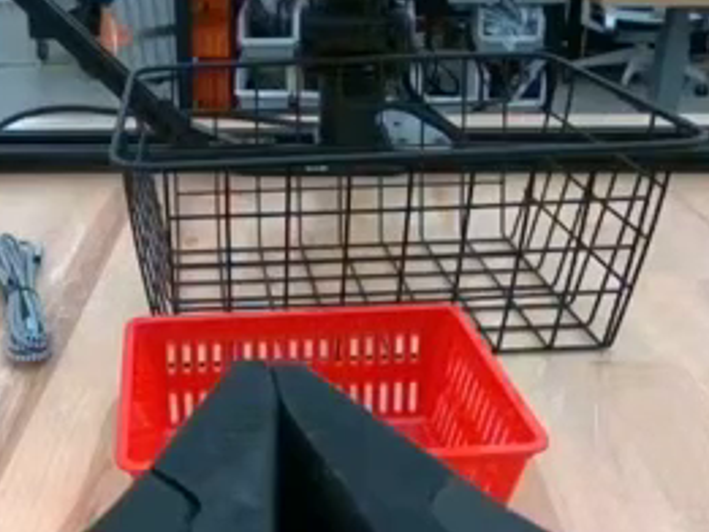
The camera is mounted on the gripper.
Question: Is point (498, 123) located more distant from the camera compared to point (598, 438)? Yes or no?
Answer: yes

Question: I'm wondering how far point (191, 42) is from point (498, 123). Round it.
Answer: 201cm

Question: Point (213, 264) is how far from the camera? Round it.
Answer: 58cm

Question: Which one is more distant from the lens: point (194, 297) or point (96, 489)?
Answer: point (194, 297)

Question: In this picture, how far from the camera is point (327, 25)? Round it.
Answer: 72cm

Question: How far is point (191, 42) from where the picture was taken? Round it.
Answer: 266cm

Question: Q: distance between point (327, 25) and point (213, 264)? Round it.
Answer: 25cm

